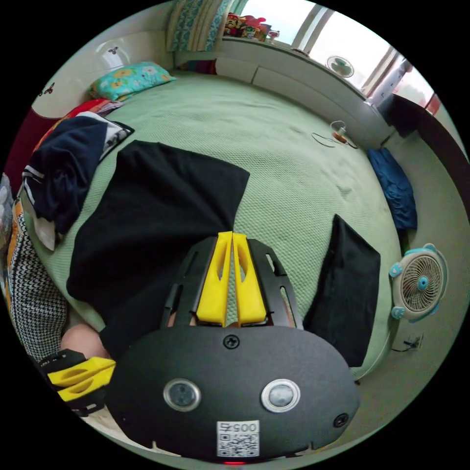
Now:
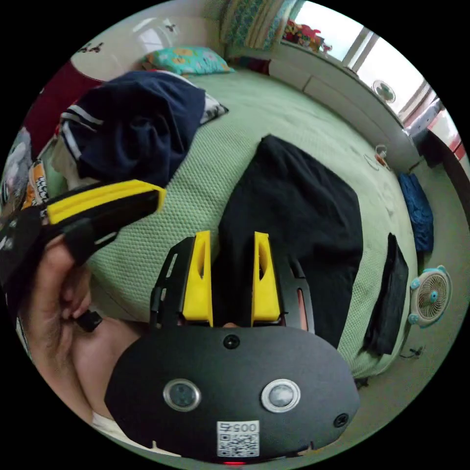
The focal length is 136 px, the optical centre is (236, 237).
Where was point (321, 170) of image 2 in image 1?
[203, 161]
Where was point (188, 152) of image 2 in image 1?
[91, 182]
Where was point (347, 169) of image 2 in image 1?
[266, 150]
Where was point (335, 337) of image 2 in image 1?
hidden
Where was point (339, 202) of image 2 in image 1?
[218, 192]
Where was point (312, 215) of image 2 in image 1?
[168, 216]
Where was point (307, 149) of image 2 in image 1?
[203, 143]
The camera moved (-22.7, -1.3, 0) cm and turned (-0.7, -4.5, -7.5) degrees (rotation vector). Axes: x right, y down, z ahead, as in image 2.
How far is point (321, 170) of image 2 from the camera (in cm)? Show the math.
Match in image 1: (203, 161)
Lens distortion: too large to triangulate
Depth by eye ≈ 25.9 cm
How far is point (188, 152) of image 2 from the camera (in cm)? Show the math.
Match in image 1: (91, 182)
Lens distortion: too large to triangulate
Depth by eye ≈ 23.1 cm
